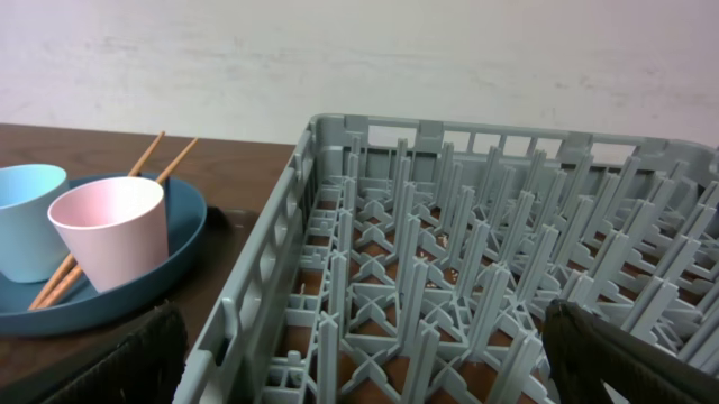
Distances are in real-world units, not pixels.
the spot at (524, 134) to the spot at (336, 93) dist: 11in
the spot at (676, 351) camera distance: 11in
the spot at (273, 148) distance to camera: 24in
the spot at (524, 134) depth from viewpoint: 18in
